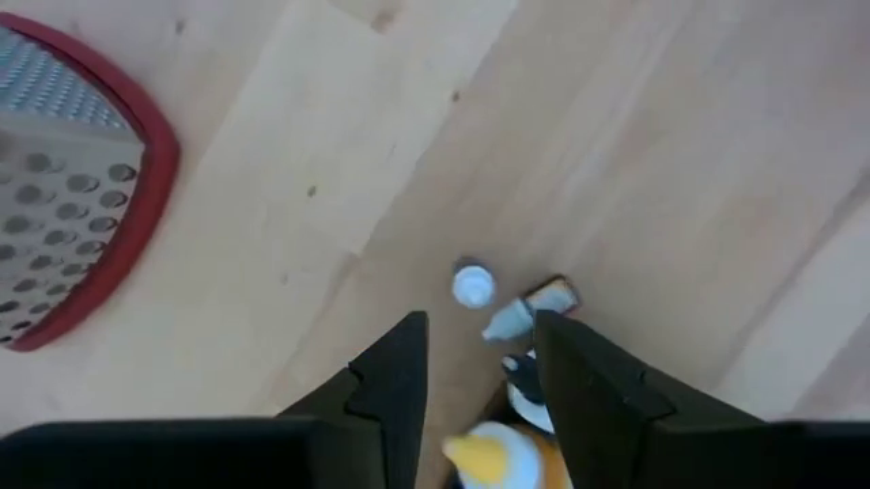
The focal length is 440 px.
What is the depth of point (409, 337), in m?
0.089
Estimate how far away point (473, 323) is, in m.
0.219
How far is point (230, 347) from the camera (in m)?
0.221
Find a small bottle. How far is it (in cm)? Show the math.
Location: (553, 296)
Edges: (484, 338), (572, 288)
Size in pixels = √((572 - 484)² + (338 - 288)²) = 101 px
Real size ≈ 4.9 cm
Depth = focal length × real size / size in pixels = 440 × 4.9 / 101 = 21.3 cm
